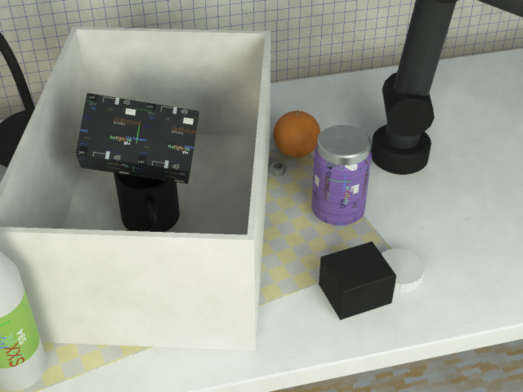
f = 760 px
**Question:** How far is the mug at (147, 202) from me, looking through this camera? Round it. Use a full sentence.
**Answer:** The distance between the lens and the mug at (147, 202) is 90 cm.

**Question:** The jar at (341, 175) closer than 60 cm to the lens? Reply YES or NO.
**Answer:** NO.

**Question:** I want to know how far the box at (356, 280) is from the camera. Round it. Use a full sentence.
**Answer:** The box at (356, 280) has a depth from the camera of 83 cm.

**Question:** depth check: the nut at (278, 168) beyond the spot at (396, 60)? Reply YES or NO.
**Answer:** NO.

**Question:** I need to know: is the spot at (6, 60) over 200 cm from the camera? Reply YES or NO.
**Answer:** NO.

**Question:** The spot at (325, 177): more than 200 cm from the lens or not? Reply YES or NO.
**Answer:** NO.

